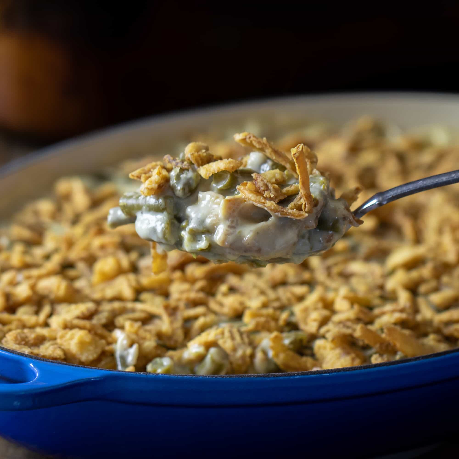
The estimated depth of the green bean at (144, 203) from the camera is 14in.
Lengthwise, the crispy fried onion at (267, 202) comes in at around 1in.
